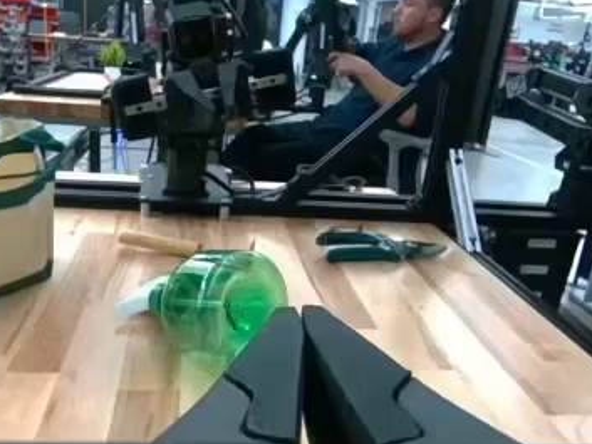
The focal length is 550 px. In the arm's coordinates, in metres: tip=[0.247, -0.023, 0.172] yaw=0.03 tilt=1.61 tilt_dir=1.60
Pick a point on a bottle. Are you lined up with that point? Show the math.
Bottle: at (217, 300)
Going straight down, the gripper lands: below the image
Error right in the image ~ -0.026 m
Error up in the image ~ 0.249 m
Image right, in the arm's axes = (cos(yaw), sin(yaw)) = (cos(0.03), sin(0.03)) = (1.000, 0.030)
Image up, in the arm's axes = (-sin(yaw), cos(yaw)) = (-0.030, 1.000)
Move = error right * image right + error up * image up = -0.026 * (1.000, 0.030) + 0.249 * (-0.030, 1.000) = (-0.033, 0.248) m
New position = tip + move = (0.247, -0.023) + (-0.033, 0.248) = (0.214, 0.225) m
Length of the move = sqrt((-0.033)**2 + 0.248**2) = 0.250 m
Lined up (within 0.02 m)? 0.250 >= 0.02, so no
